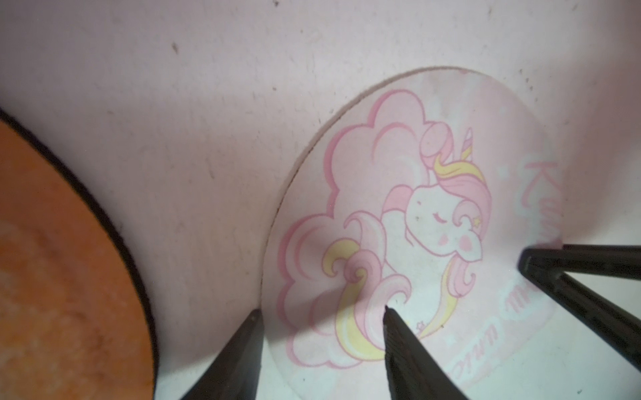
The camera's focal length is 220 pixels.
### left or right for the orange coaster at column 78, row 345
Left

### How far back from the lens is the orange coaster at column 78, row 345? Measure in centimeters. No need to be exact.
Around 7 centimetres

